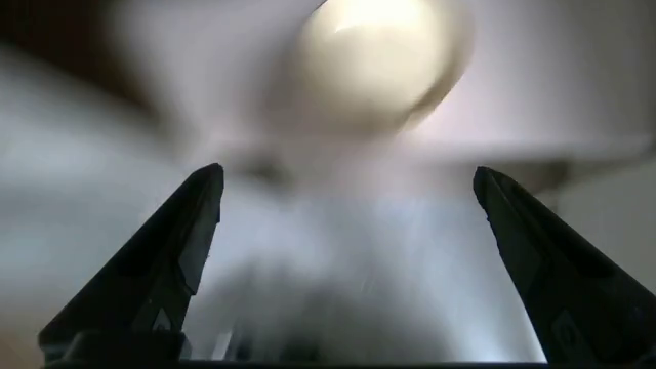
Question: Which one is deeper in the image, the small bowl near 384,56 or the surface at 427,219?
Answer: The surface at 427,219

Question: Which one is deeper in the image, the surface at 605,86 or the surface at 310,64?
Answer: The surface at 310,64

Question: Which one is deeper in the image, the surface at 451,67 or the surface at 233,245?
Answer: The surface at 233,245

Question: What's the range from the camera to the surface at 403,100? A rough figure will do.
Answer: 31 centimetres

